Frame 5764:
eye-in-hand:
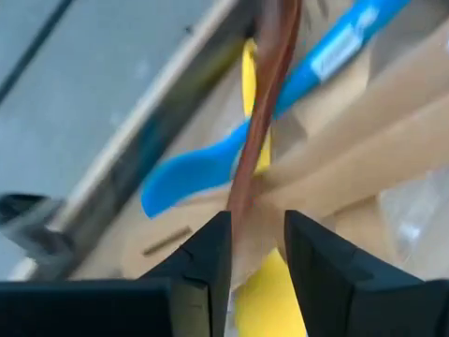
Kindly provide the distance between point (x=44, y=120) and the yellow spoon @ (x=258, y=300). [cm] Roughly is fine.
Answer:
Around 156 cm.
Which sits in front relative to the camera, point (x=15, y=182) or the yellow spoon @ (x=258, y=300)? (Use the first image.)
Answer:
The yellow spoon @ (x=258, y=300).
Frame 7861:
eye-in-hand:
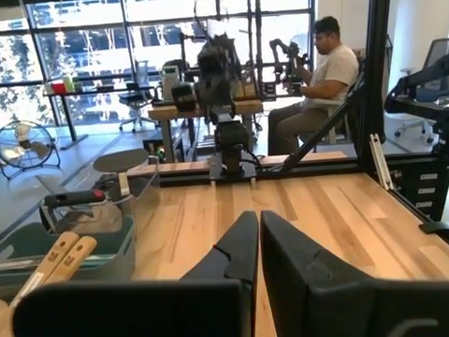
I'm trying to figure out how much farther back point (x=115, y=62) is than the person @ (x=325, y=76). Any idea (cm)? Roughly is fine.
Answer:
Around 206 cm.
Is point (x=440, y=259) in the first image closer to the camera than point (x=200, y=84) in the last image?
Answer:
Yes.
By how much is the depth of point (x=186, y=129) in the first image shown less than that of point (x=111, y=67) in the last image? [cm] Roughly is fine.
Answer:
408 cm.
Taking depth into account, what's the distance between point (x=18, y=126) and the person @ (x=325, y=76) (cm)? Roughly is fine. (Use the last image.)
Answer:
Around 354 cm.
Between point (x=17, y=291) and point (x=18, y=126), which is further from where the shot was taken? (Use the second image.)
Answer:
Point (x=18, y=126).
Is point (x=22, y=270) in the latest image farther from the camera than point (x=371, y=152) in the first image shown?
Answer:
Yes.
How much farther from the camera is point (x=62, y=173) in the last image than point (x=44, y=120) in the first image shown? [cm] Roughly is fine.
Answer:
183 cm.
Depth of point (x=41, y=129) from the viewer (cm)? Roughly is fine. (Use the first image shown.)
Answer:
Around 144 cm.
